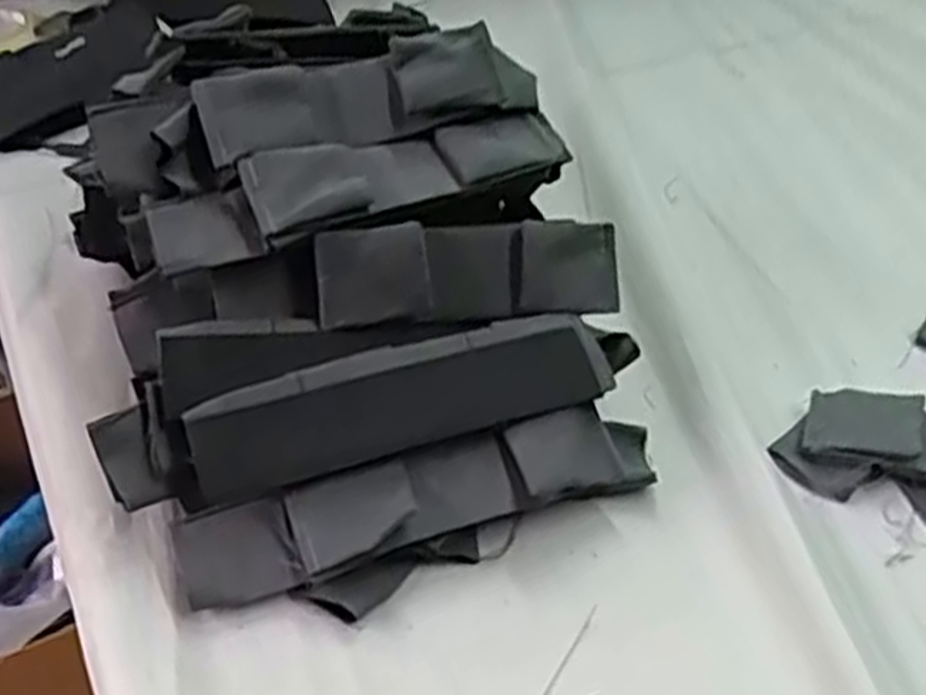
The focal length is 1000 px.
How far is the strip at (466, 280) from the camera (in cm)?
47.7
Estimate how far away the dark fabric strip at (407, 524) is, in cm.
44.0
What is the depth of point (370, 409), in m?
0.443
